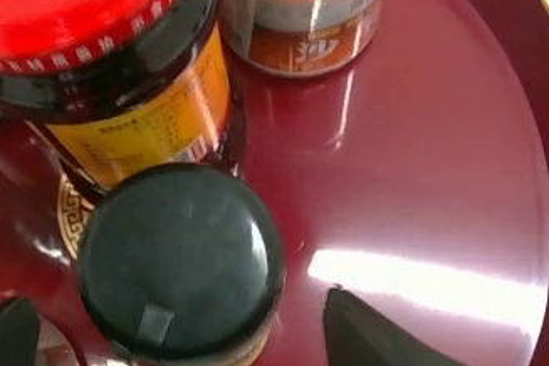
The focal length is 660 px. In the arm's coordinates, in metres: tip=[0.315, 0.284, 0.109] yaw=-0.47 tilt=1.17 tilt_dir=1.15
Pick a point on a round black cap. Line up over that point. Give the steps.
Round black cap: at (182, 252)
Going straight down, the gripper lands at: (178, 309)
Offset right in the picture ≈ 0.005 m
Offset up in the picture ≈ 0.005 m
Picture right, in the arm's axes = (cos(yaw), sin(yaw)) = (cos(-0.47), sin(-0.47)) = (0.892, -0.453)
Picture up, in the arm's axes = (-sin(yaw), cos(yaw)) = (0.453, 0.892)
Move = offset right × picture right + offset up × picture up = 0.005 × (0.892, -0.453) + 0.005 × (0.453, 0.892) = (0.007, 0.002) m
New position = tip + move = (0.315, 0.284) + (0.007, 0.002) = (0.322, 0.286) m
Distance to move = √(0.007² + 0.002²) = 0.007 m
Lined up already (within 0.02 m)? 0.007 < 0.02, so yes
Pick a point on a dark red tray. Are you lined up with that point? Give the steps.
Dark red tray: at (430, 177)
Going straight down, the gripper lands at: (178, 309)
Offset right in the picture ≈ 0.077 m
Offset up in the picture ≈ 0.059 m
Picture right, in the arm's axes = (cos(yaw), sin(yaw)) = (cos(-0.47), sin(-0.47)) = (0.892, -0.453)
Picture up, in the arm's axes = (-sin(yaw), cos(yaw)) = (0.453, 0.892)
Move = offset right × picture right + offset up × picture up = 0.077 × (0.892, -0.453) + 0.059 × (0.453, 0.892) = (0.095, 0.018) m
New position = tip + move = (0.315, 0.284) + (0.095, 0.018) = (0.410, 0.302) m
Distance to move = √(0.095² + 0.018²) = 0.097 m
Lined up (within 0.02 m)? 0.097 ≥ 0.02, so no
